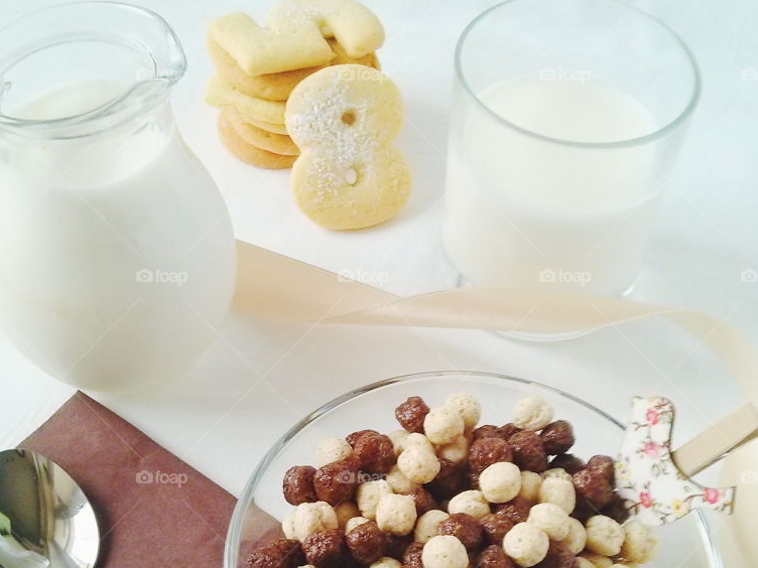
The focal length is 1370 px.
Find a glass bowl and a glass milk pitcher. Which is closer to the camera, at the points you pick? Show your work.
Glass bowl: at (591, 436), depth ~ 38.7 cm
Glass milk pitcher: at (93, 198), depth ~ 35.2 cm
Depths: 35.2 < 38.7
Closer to the camera: glass milk pitcher
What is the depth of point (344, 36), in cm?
44.1
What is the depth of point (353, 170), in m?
0.44
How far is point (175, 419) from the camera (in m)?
0.41
